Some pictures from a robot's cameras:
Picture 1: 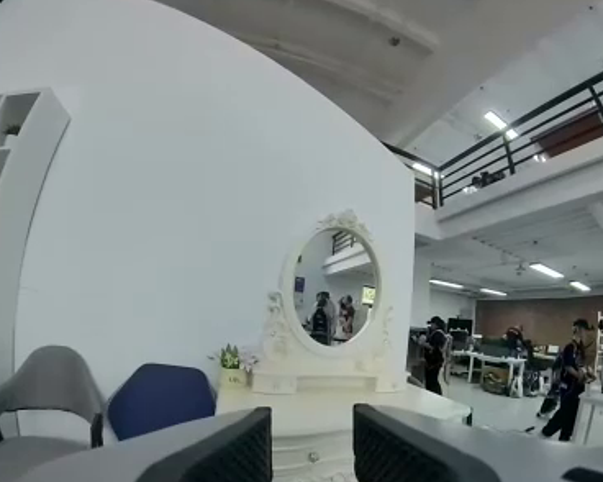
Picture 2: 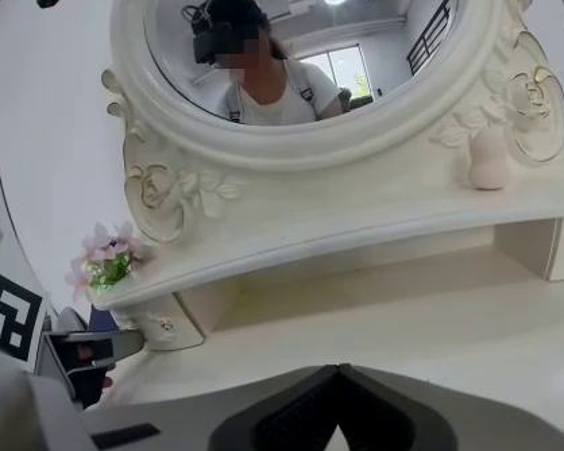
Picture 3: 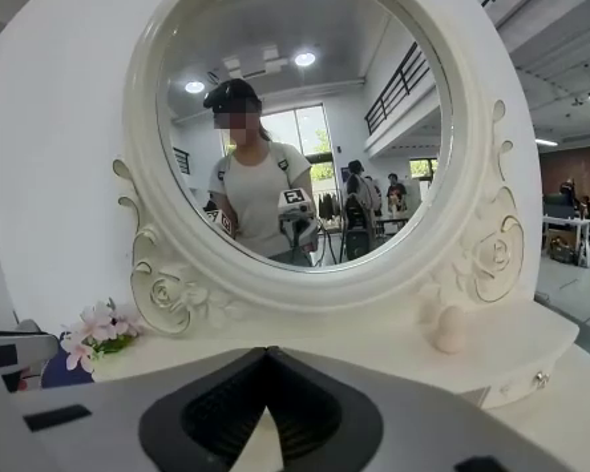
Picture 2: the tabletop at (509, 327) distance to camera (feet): 0.3
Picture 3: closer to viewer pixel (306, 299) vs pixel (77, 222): pixel (306, 299)
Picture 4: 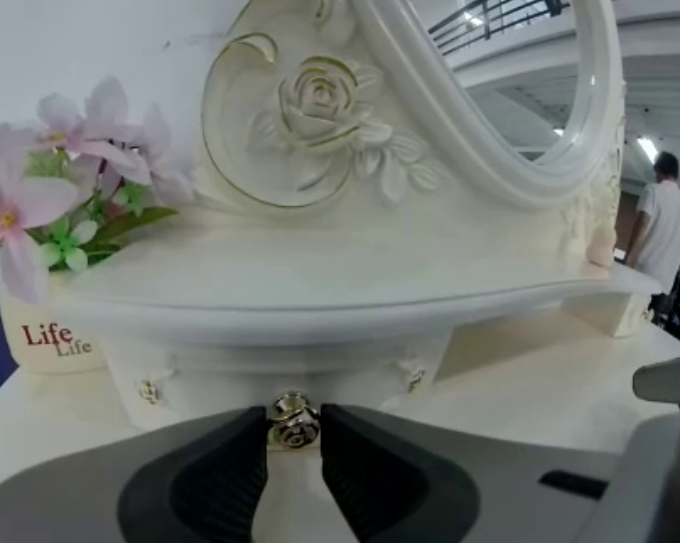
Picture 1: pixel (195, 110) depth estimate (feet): 3.9
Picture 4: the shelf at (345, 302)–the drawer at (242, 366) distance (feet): 0.2
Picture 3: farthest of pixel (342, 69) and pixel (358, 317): pixel (342, 69)
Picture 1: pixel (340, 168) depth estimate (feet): 4.4
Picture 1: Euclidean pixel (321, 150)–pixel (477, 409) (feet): 17.1
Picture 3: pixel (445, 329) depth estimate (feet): 0.7
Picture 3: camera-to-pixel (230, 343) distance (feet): 0.9
